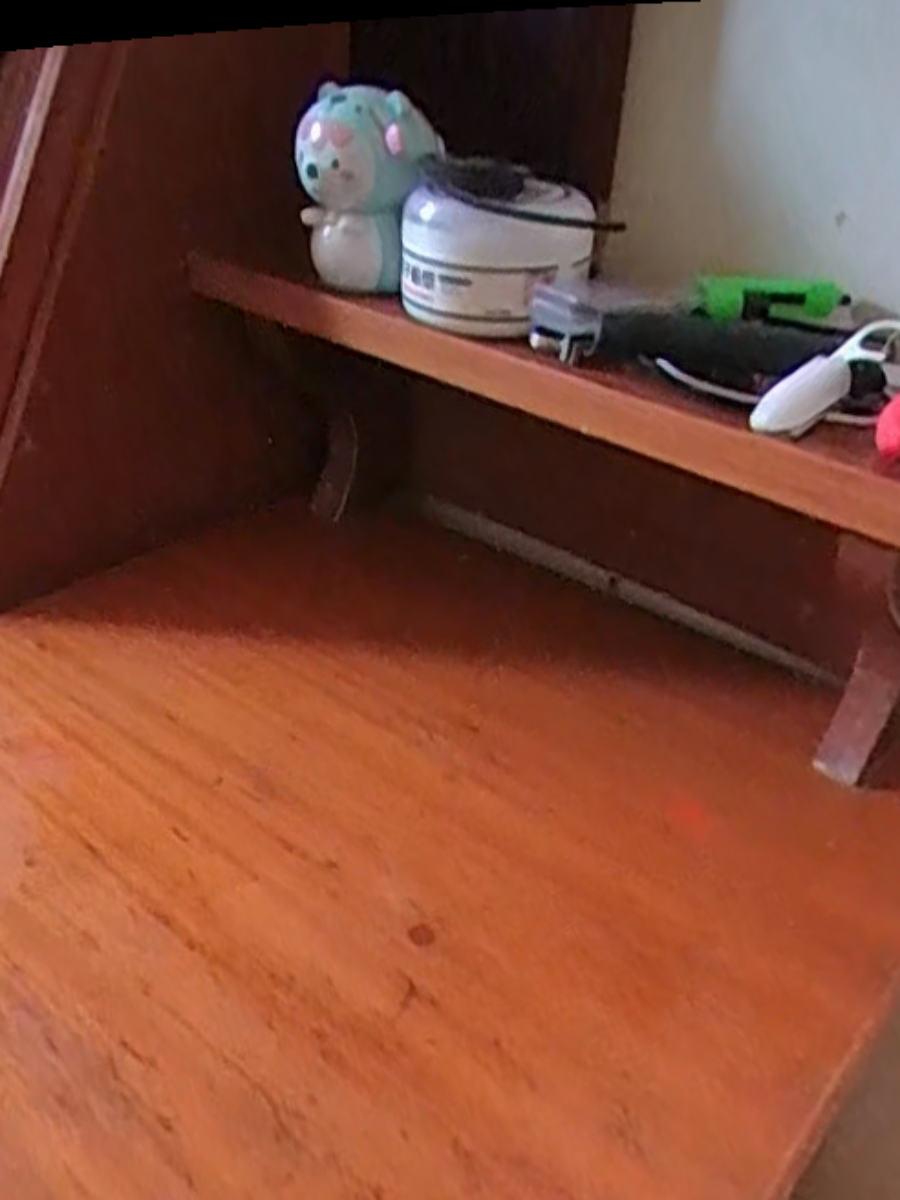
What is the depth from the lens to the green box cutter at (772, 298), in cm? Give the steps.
Edge pixels: (692, 296), (851, 301)
Real size across the view ≈ 7.6 cm
Size in the image = √((851 − 692)² + (301 − 296)²) = 159 px
Focal length ≈ 1080 px
Depth = focal length × real size / size in the image = 1080 × 7.6 / 159 = 51.6 cm
